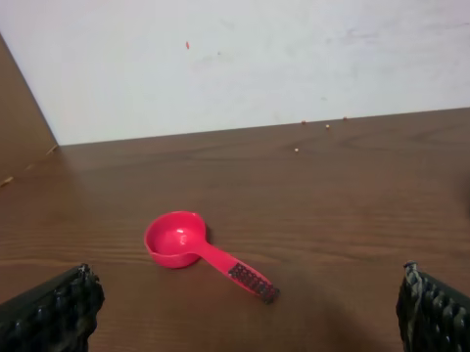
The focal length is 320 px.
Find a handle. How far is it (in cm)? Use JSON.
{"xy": [231, 267], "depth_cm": 29.9}
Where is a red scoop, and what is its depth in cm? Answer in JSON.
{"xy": [174, 239], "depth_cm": 35.4}
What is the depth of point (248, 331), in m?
0.260
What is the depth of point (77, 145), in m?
0.684
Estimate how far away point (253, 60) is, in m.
0.555
